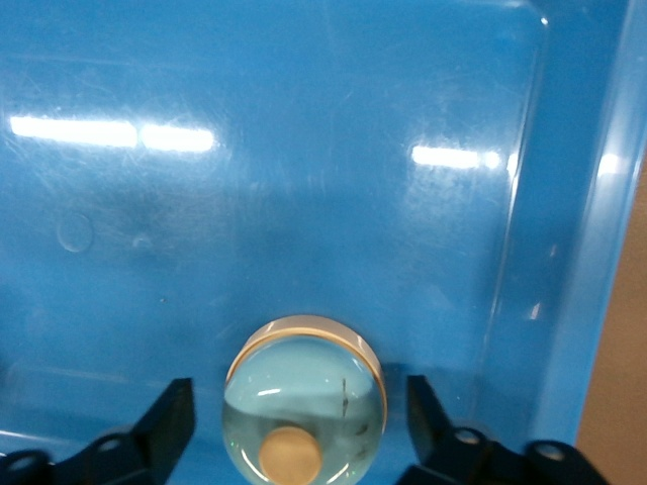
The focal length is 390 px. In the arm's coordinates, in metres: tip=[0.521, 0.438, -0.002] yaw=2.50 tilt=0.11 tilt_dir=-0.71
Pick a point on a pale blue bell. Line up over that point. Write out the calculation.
Pale blue bell: at (303, 404)
Going straight down, the gripper lands at: (300, 386)
Gap right in the image ≈ 0.007 m
Gap up in the image ≈ 0.010 m (measured in the arm's xy plane; from this camera angle, the point appears below the landing spot)
Image right, in the arm's axes = (cos(yaw), sin(yaw)) = (cos(2.50), sin(2.50)) = (-0.801, 0.598)
Image up, in the arm's axes = (-sin(yaw), cos(yaw)) = (-0.598, -0.801)
Move = gap right × image right + gap up × image up = 0.007 × (-0.801, 0.598) + 0.010 × (-0.598, -0.801) = (-0.012, -0.004) m
Goal = tip + move = (0.521, 0.438) + (-0.012, -0.004) = (0.509, 0.434) m
Length of the move = √((-0.012)² + (-0.004)²) = 0.013 m
Lined up to begin with (within 0.02 m)? 0.013 < 0.02, so yes
